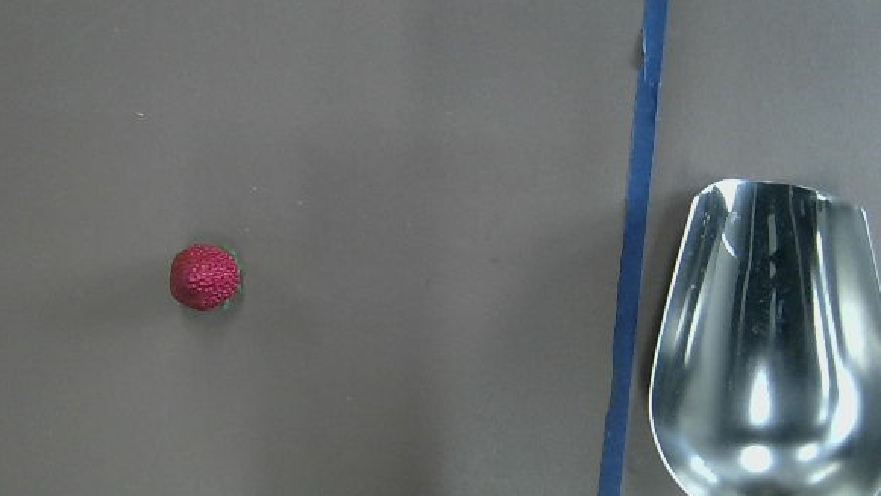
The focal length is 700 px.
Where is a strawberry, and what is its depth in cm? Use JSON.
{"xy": [205, 272], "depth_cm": 32.2}
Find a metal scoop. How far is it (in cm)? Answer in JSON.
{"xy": [764, 399], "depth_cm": 29.9}
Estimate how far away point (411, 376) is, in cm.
33.7
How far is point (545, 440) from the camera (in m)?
0.332
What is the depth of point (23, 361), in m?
0.357
